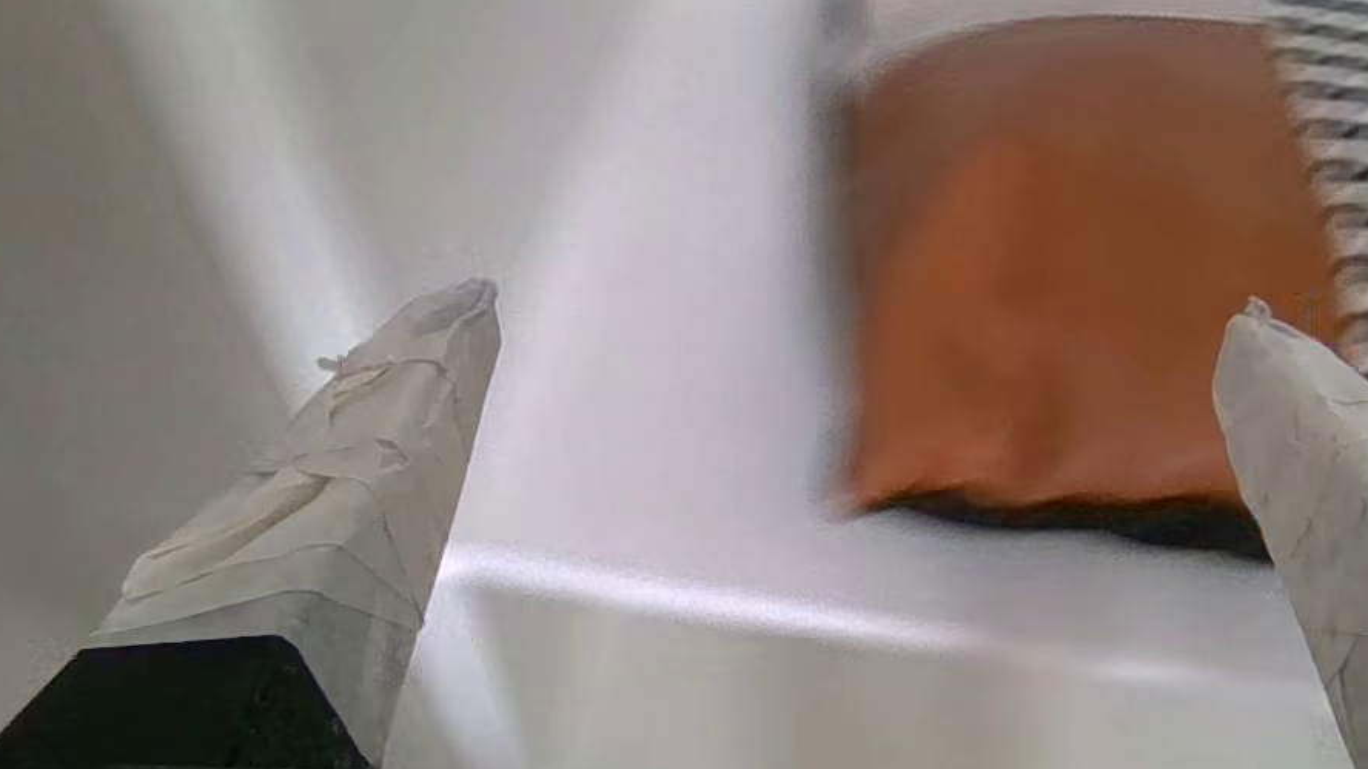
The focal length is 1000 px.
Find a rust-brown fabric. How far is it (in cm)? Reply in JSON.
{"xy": [1085, 205], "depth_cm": 36.3}
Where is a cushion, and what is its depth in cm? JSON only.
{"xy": [1216, 102], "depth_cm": 40.7}
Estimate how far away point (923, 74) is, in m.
0.43
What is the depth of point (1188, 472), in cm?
32.7
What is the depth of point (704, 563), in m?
0.37
